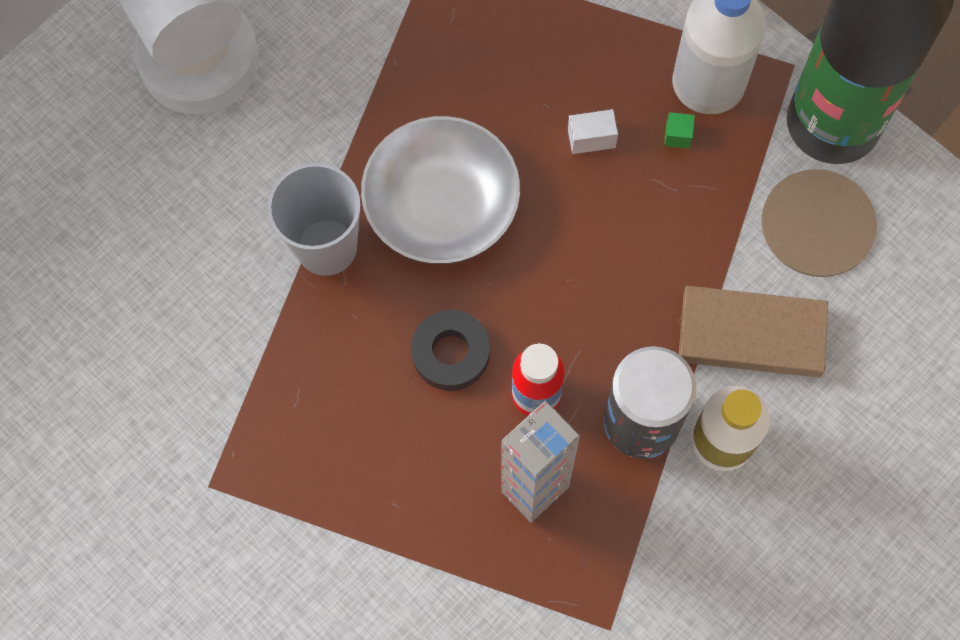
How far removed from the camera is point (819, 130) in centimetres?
133.5

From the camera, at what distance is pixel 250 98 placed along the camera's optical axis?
1411 millimetres

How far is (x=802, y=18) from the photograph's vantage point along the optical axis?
7.033 feet

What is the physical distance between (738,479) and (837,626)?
0.477ft

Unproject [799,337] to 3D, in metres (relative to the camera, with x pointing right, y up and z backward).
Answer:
(0.277, -0.015, -1.311)

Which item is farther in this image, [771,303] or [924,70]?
[924,70]

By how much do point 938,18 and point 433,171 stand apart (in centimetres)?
46.2

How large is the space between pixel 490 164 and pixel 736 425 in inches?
13.52

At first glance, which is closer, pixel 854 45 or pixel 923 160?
pixel 854 45

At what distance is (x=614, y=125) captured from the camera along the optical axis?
1363 mm

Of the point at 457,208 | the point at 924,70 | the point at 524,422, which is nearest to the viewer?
the point at 524,422

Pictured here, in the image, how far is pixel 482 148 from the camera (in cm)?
137.1

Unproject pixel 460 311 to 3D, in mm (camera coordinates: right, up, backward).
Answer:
(-17, 7, -1324)

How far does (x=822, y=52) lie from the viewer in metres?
1.247

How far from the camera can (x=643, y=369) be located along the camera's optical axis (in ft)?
3.932

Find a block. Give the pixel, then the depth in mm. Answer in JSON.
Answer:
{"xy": [679, 130], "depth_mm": 1369}

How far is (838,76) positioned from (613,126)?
213mm

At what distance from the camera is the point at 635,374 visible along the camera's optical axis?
3.928ft
